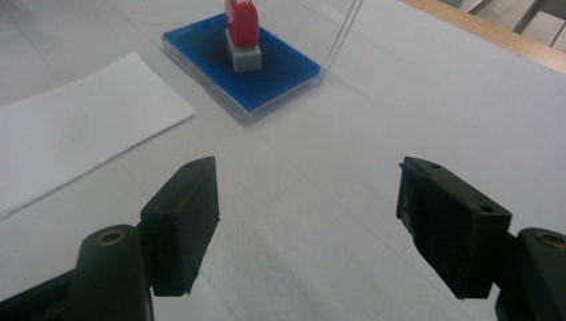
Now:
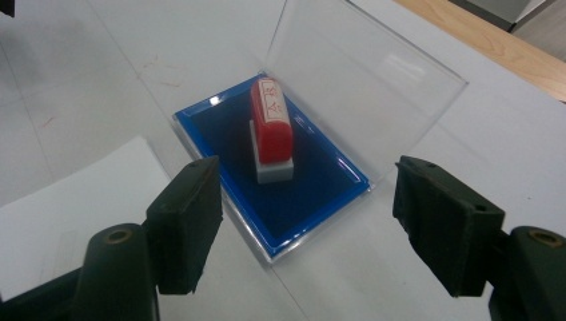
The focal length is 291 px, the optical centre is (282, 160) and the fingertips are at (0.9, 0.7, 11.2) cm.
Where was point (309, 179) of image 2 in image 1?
[273, 67]
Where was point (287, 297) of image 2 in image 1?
[263, 142]
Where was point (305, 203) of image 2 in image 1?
[272, 81]
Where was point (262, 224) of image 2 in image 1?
[239, 93]
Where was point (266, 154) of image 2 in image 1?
[239, 36]
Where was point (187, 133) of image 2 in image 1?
[174, 46]
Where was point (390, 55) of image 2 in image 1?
out of view
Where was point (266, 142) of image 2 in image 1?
[238, 23]
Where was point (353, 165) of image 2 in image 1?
[306, 56]
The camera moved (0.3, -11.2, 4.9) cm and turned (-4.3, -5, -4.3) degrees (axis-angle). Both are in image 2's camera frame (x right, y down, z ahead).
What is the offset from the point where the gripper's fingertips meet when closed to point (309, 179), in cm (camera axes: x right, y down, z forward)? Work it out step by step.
In image 1: (273, 67)
Lens distortion: small
Without the rotation = (273, 67) rotated by (4.3, 5, 4.3) degrees = (307, 43)
Shift in y = 43 - 179 = -136 px
Pixels from centre = 43 - 160 = -117 px
Depth = (focal length * move down - pixels from centre * move ahead) / shift = (291 * (-11.2) - (-117) * 4.9) / (-136) = (-3259.2 - (-573.3)) / (-136) = -2685.9 / (-136) = 19.7 cm
Right of the camera = (x - centre x) * depth / focal length = (309 - 282) * 19.7 / 291 = 1.8 cm
Down from the camera = (y - centre y) * depth / focal length = (179 - 160) * 19.7 / 291 = 1.3 cm
Offset = (right, down, depth) - fingertips = (1.8, 1.3, 19.7) - (0.9, 0.7, 11.2) = (0.9, 0.6, 8.5) cm
Between the fingers? no
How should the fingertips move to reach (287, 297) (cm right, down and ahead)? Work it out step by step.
In image 1: (263, 142)
Lens distortion: small
Without the rotation = (263, 142) rotated by (4.3, 5, 4.3) degrees = (291, 120)
Shift in y = 120 - 297 = -177 px
Pixels from centre = 120 - 160 = -40 px
Depth = (focal length * move down - pixels from centre * move ahead) / shift = (291 * (-11.2) - (-40) * 4.9) / (-177) = (-3259.2 - (-196)) / (-177) = -3063.2 / (-177) = 17.3 cm
Right of the camera = (x - centre x) * depth / focal length = (287 - 282) * 17.3 / 291 = 0.3 cm
Down from the camera = (y - centre y) * depth / focal length = (297 - 160) * 17.3 / 291 = 8.1 cm
Offset = (right, down, depth) - fingertips = (0.3, 8.1, 17.3) - (0.9, 0.7, 11.2) = (-0.6, 7.4, 6.1) cm
Between the fingers? no
